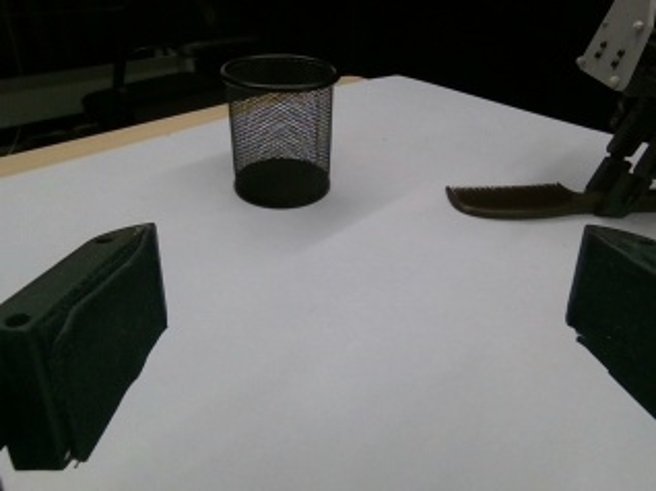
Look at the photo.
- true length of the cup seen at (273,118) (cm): 12.5
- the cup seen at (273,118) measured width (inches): 3.0
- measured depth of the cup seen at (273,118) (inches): 12.6
